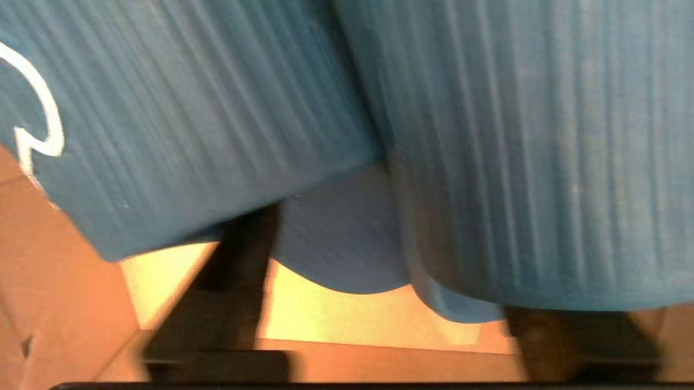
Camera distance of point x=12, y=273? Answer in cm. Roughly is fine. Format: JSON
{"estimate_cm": 20}
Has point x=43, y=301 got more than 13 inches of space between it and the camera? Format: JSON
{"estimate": false}
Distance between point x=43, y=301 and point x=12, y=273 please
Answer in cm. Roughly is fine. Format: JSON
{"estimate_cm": 3}
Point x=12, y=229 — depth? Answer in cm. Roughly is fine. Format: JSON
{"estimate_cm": 20}
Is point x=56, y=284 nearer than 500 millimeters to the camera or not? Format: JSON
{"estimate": true}
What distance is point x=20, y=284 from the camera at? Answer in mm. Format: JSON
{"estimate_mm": 208}
